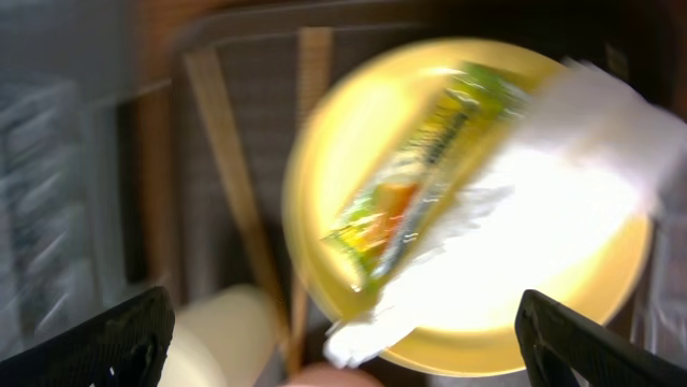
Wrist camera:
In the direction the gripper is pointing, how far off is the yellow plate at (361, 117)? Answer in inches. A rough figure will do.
5 in
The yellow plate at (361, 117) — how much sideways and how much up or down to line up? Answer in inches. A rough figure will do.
right: 0 in, up: 1 in
